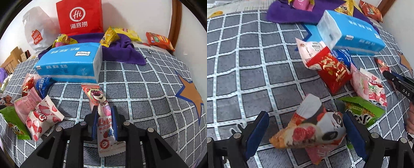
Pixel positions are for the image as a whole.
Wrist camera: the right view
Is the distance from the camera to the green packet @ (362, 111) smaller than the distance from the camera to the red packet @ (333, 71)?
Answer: Yes.
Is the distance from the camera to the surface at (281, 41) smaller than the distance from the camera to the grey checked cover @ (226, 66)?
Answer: No.
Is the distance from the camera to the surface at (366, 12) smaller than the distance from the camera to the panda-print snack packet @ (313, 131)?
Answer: No.
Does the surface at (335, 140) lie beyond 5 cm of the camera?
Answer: Yes.
